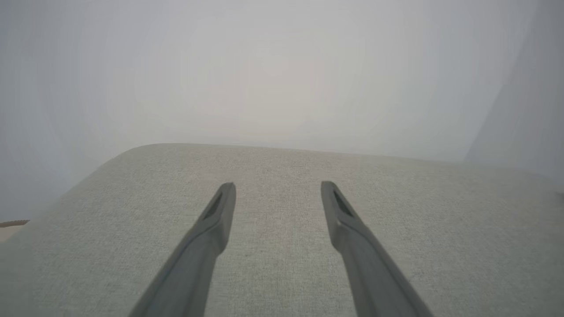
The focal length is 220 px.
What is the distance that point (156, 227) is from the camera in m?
0.265

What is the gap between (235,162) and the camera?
42.5 centimetres

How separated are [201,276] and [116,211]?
30.7cm

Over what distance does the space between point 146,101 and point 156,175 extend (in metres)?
0.364

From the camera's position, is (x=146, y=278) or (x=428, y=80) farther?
(x=428, y=80)

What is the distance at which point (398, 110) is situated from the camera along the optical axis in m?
0.662

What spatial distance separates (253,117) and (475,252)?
1.852 feet

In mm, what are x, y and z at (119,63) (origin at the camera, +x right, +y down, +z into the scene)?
(-445, -240, 579)

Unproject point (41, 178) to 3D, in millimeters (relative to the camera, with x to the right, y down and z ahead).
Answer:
(-868, 103, 735)

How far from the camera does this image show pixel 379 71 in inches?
24.01

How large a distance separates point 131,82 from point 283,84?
43.4 centimetres

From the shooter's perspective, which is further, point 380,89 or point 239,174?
point 380,89

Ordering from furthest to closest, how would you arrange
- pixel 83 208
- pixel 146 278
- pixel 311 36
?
1. pixel 311 36
2. pixel 83 208
3. pixel 146 278

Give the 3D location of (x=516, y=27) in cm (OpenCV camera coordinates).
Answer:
(66.0, -34.8, 56.4)

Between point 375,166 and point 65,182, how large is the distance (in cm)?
101.7

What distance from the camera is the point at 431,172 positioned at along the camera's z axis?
43.3cm

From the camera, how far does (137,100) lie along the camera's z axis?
0.625 meters

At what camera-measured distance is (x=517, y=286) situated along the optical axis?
0.221m

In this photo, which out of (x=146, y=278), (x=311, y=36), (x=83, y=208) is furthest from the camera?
(x=311, y=36)

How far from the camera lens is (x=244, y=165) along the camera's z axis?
412mm

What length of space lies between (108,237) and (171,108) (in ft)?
1.539

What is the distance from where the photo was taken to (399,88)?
24.88 inches

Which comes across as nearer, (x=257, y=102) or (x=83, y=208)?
(x=83, y=208)
